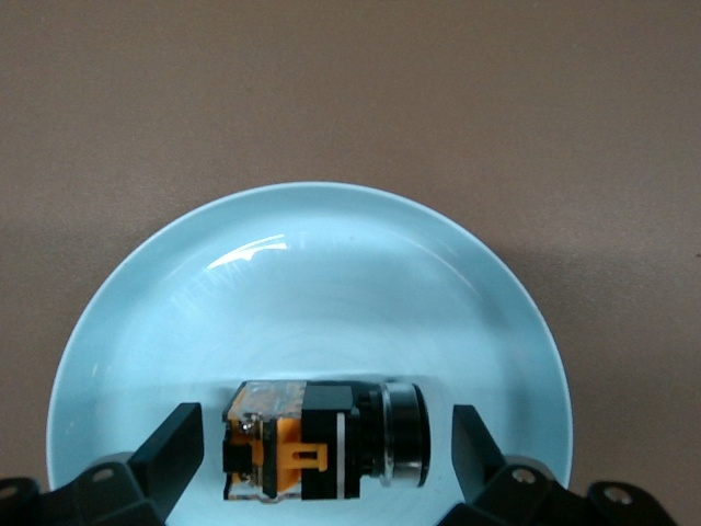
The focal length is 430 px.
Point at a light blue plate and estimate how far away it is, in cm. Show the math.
Pixel: (298, 279)
Endpoints: (64, 354), (558, 354)
Apparent size = 558 - 64 = 494 px
Actual size ≈ 17.4 cm
Distance = focal length · actual size / apparent size = 430 · 17.4 / 494 = 15.1 cm
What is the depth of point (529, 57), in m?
0.170
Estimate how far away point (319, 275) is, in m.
0.158
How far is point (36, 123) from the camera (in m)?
0.161
